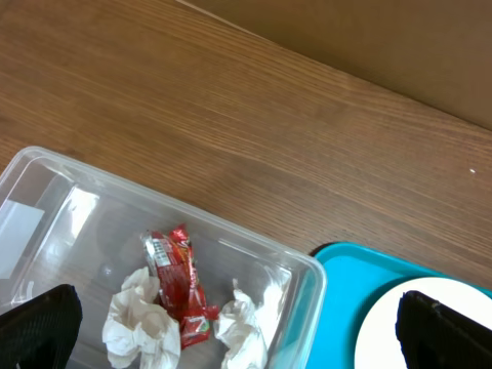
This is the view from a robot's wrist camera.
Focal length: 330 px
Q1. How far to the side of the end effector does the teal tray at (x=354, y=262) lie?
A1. 0.135 meters to the right

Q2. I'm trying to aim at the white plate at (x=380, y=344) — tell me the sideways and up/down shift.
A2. 0.155 meters to the right; 0.246 meters down

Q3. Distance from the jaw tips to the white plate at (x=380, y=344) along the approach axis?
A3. 0.179 meters

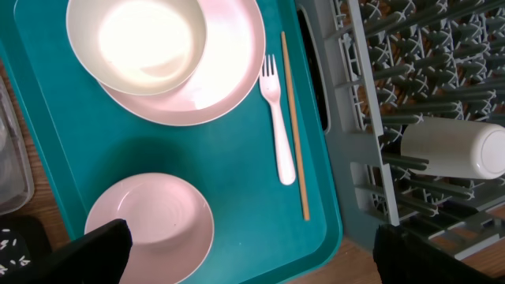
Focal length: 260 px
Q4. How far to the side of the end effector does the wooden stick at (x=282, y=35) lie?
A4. 0.036 meters to the right

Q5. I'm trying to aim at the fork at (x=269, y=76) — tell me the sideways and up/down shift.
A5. 0.019 meters to the right; 0.008 meters up

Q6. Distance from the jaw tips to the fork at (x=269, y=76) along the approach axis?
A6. 0.241 meters

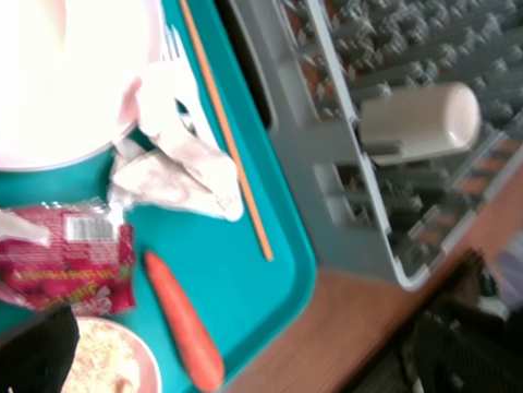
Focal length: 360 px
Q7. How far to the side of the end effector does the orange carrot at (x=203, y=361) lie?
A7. 0.034 meters to the left

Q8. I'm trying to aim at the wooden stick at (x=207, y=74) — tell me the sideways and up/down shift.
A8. 0.031 meters to the left; 0.035 meters up

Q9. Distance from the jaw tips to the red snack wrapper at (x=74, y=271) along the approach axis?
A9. 0.115 meters

